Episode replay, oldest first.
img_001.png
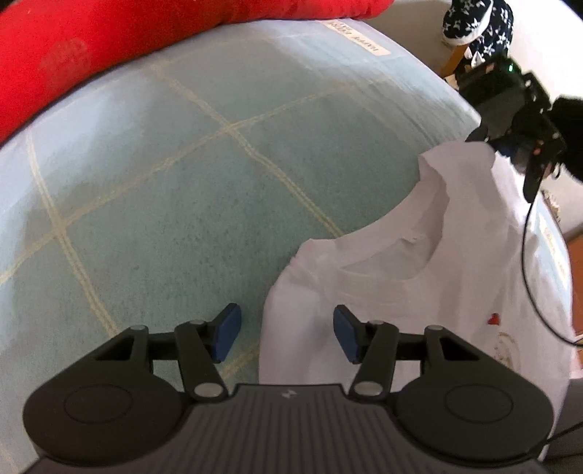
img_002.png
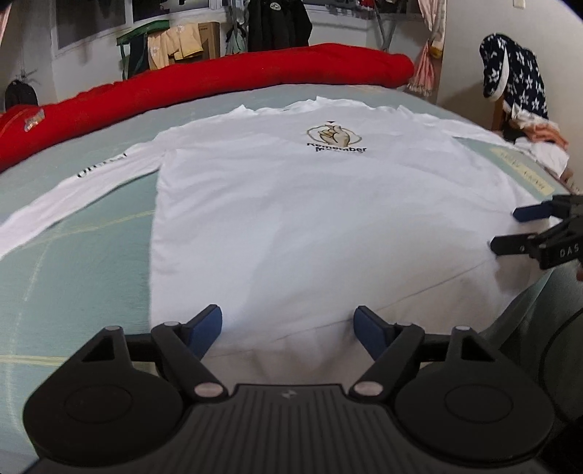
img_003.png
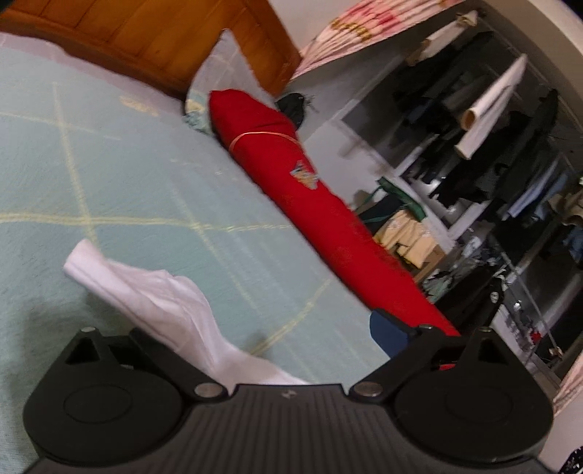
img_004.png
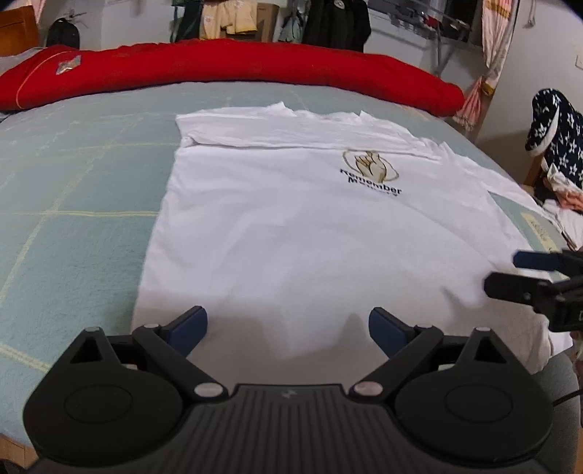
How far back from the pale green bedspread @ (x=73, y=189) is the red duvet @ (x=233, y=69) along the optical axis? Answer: ~0.385 m.
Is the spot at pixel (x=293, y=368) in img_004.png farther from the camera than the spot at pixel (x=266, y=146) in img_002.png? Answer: No.
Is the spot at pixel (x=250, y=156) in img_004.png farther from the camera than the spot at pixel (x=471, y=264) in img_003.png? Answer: No.
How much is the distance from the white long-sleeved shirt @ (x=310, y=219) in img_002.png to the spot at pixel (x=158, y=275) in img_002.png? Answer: ~0.121 m.
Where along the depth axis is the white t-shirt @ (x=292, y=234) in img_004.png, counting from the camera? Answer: ~0.213 m.
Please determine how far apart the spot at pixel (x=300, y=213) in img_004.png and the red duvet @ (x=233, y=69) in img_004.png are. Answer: ~0.592 m.
